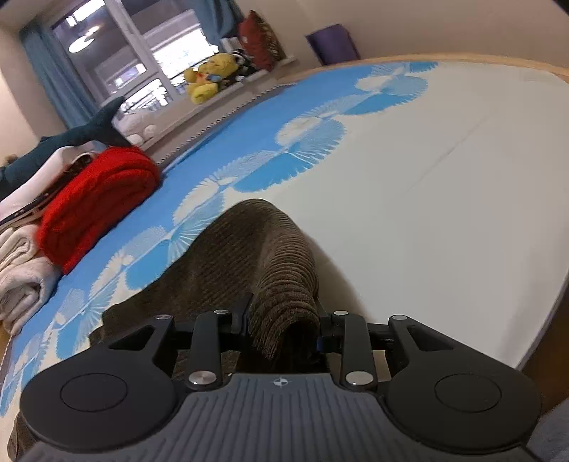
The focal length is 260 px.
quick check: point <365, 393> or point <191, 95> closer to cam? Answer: Point <365, 393>.
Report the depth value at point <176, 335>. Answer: 86 mm.
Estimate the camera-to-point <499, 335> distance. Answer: 130 mm.
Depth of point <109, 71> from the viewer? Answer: 1543 mm.
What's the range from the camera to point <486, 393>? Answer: 41 mm.
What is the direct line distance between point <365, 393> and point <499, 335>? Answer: 156 mm.
